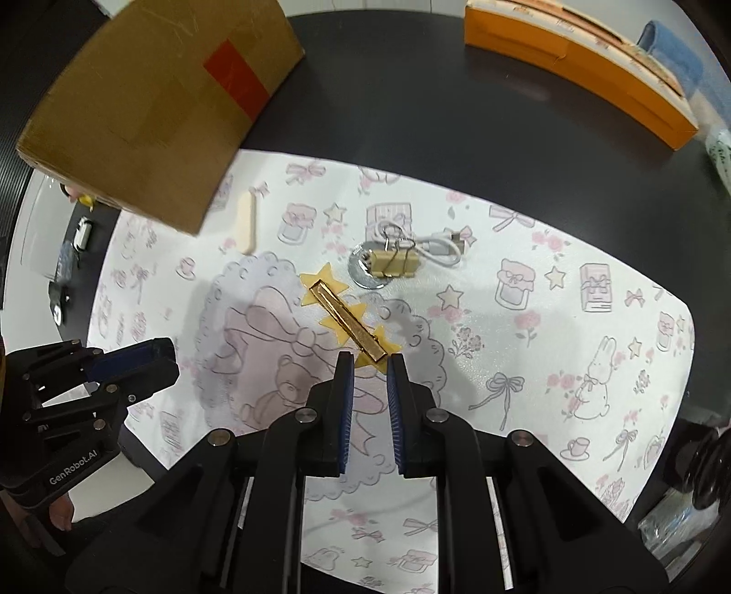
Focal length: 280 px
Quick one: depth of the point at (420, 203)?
Maybe 219 millimetres.
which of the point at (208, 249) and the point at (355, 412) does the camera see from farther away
Farther: the point at (208, 249)
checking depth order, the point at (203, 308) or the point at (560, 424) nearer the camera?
It looks like the point at (560, 424) is nearer.
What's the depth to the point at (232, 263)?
Its depth is about 245 millimetres.
